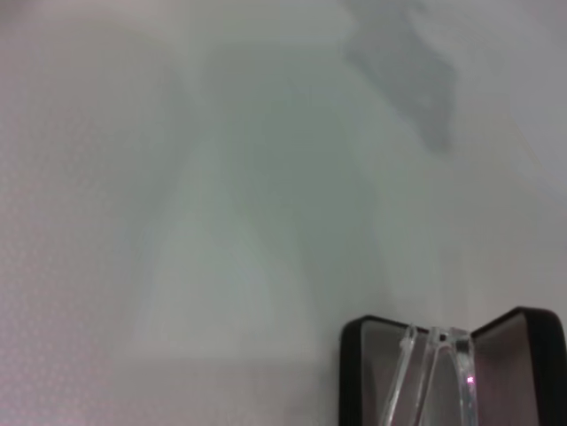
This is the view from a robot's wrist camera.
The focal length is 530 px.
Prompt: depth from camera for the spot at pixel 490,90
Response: 41.2 cm

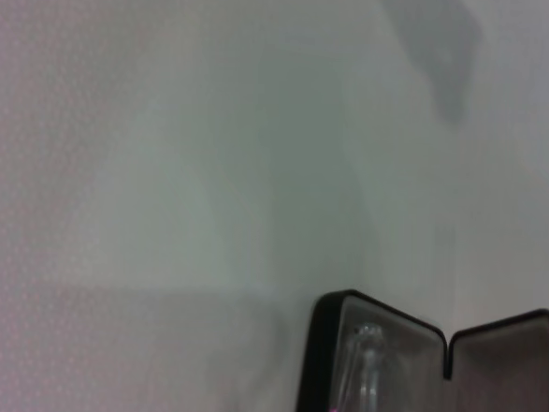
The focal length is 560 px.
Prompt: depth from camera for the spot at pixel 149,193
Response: 19.1 cm

